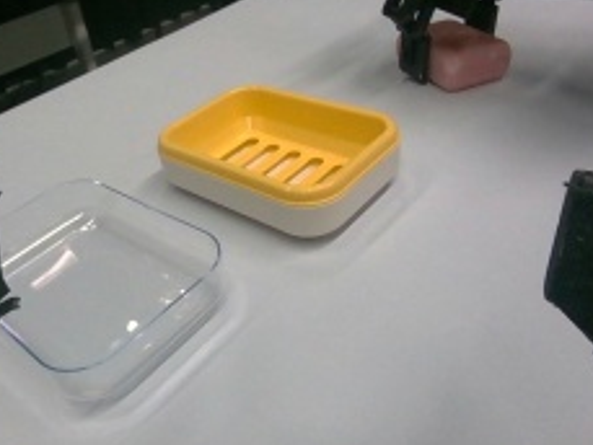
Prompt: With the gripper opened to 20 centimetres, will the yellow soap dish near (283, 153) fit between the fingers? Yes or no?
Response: Yes

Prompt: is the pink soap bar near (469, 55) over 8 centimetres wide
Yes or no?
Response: No

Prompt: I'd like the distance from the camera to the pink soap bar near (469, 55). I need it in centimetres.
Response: 40.0 centimetres.

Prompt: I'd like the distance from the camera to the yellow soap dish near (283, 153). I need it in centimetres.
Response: About 35.9 centimetres from the camera.

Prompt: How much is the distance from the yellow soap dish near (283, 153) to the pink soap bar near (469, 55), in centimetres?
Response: About 16.0 centimetres, straight-line.

